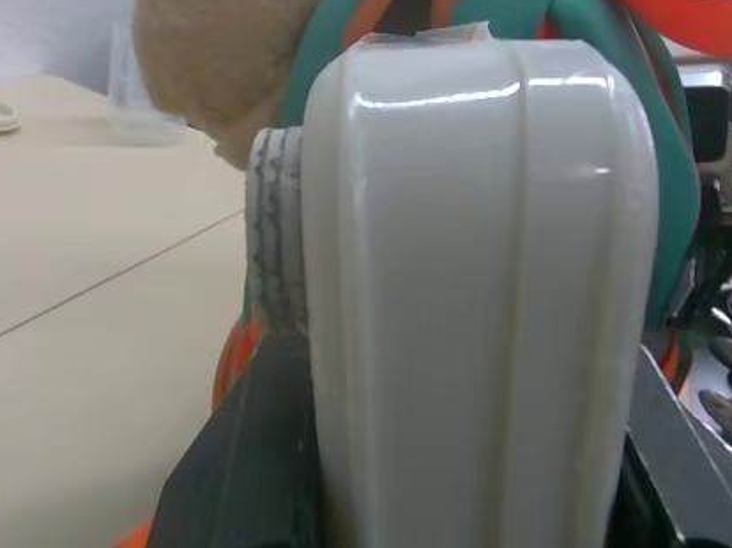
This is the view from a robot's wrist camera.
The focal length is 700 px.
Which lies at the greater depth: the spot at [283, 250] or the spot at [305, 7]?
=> The spot at [305, 7]
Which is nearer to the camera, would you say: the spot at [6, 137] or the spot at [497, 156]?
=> The spot at [497, 156]
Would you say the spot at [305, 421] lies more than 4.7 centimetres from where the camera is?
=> Yes
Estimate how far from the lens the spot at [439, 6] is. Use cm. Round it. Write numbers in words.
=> Twenty centimetres
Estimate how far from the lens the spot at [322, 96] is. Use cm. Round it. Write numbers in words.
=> Six centimetres
